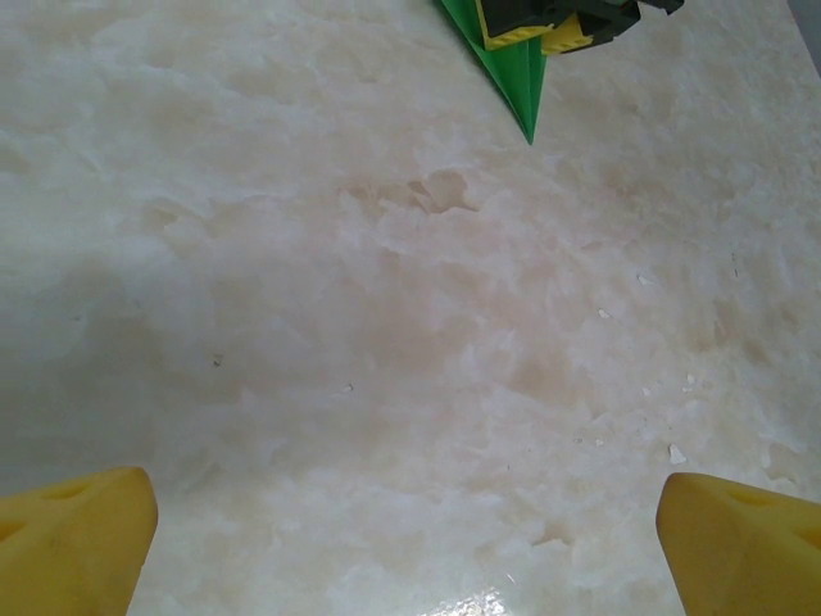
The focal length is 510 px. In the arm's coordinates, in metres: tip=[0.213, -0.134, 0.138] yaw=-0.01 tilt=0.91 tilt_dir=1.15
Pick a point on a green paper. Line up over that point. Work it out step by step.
Green paper: pixel (517, 64)
Where the gripper would land: (258, 497)
Gap right in the picture ~ 0.131 m
Gap up in the picture ~ 0.263 m
Picture right, in the arm's axes = (cos(yaw), sin(yaw)) = (cos(-0.01), sin(-0.01)) = (1.000, -0.010)
Picture up, in the arm's axes = (-sin(yaw), cos(yaw)) = (0.010, 1.000)
Move = gap right * picture right + gap up * picture up = 0.131 * (1.000, -0.010) + 0.263 * (0.010, 1.000) = (0.134, 0.262) m
Target = tip + move = (0.213, -0.134) + (0.134, 0.262) = (0.347, 0.128) m
Distance to move = sqrt(0.134**2 + 0.262**2) = 0.294 m
Already lined up (within 0.02 m)? 0.294 >= 0.02, so no
